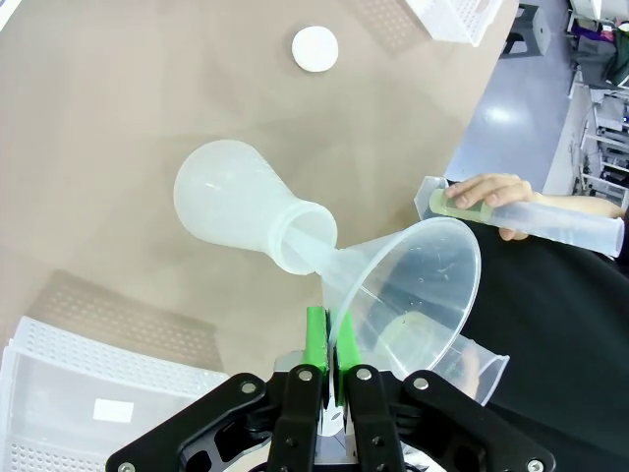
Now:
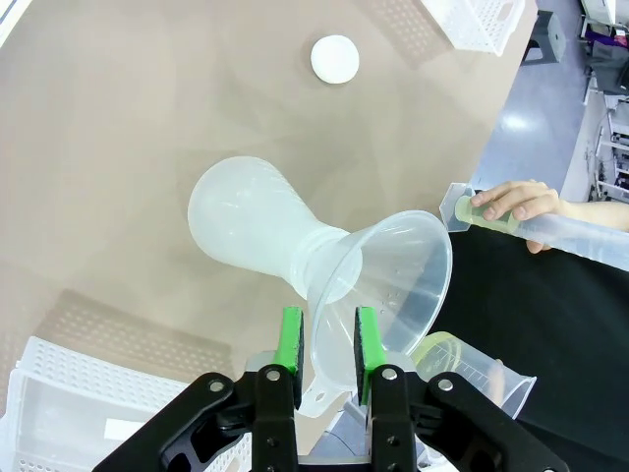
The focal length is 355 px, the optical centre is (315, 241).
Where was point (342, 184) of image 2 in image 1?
[321, 168]
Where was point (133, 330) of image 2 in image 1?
[121, 310]
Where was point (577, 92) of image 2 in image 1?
[562, 86]
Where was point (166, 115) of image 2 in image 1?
[154, 102]
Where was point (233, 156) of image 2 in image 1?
[217, 141]
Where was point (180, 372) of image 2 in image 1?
[165, 350]
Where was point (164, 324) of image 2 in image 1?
[151, 303]
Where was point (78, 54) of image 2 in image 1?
[71, 44]
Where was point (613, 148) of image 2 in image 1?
[598, 142]
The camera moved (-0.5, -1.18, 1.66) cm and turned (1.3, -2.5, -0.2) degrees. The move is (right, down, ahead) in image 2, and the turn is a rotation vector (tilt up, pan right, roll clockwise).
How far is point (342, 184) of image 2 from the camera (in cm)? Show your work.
In image 1: (321, 168)
Lens distortion: small
Without the rotation = (321, 168) rotated by (-1.3, 2.5, 0.2) degrees = (337, 176)
Shift in y = 176 − 184 = -8 px, too small to triangulate
Depth by eye ≈ 40.2 cm
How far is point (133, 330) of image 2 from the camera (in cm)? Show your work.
In image 1: (121, 310)
Lens distortion: too large to triangulate
Depth by eye ≈ 31.9 cm
